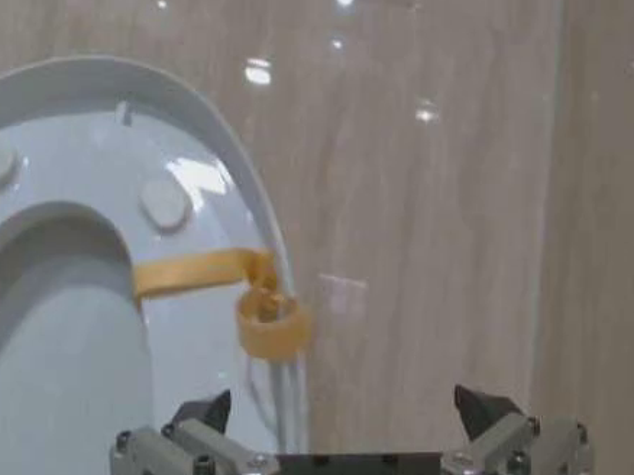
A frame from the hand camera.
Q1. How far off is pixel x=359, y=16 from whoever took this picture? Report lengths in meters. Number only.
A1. 0.664

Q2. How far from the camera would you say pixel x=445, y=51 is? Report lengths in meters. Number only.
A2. 0.666

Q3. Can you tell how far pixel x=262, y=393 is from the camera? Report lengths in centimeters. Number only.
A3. 29.1

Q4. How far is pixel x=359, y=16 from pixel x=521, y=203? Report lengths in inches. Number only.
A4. 11.7

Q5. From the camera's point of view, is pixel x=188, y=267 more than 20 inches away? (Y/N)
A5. N

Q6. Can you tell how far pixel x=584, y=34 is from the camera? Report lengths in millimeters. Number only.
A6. 640

